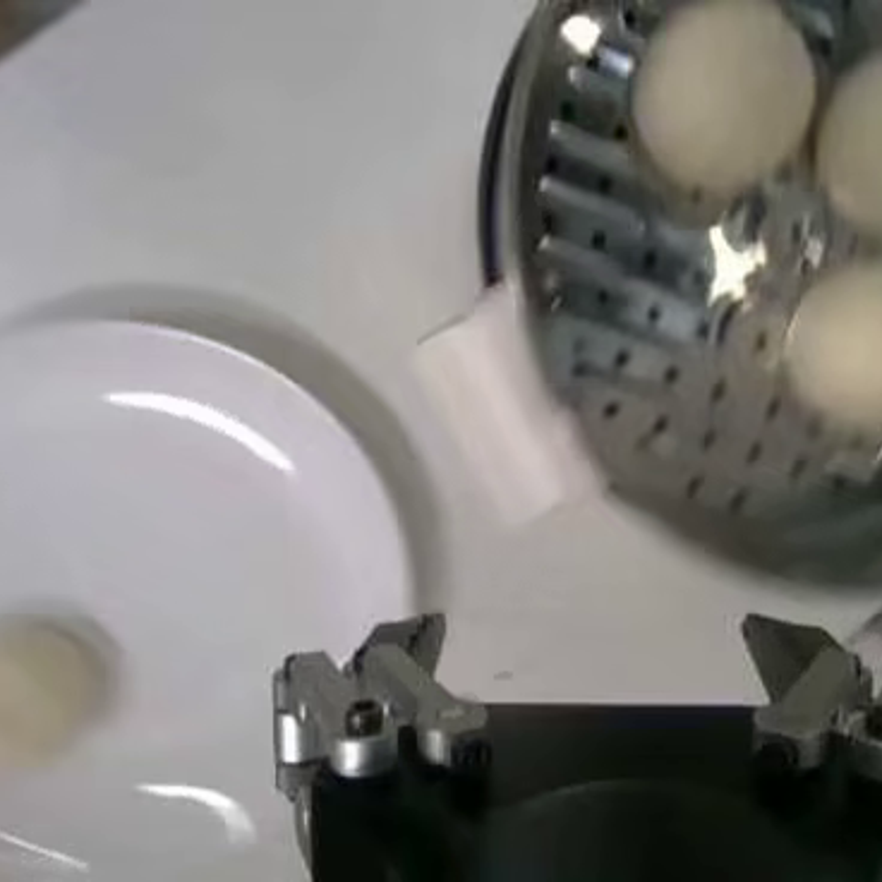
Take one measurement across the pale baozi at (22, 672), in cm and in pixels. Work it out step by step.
Physical size ≈ 8.2 cm
Edge pixels: (22, 617), (22, 765)
Size in the image = 765 - 617 = 148 px
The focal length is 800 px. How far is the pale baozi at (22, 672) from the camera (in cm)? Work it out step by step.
Depth = focal length * physical size / size in the image = 800 * 8.2 / 148 = 44.3 cm
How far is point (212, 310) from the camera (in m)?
0.450
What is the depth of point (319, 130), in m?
0.450
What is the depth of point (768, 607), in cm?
54.8
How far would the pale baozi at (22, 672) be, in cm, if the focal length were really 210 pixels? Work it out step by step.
Depth = focal length * physical size / size in the image = 210 * 8.2 / 148 = 11.6 cm
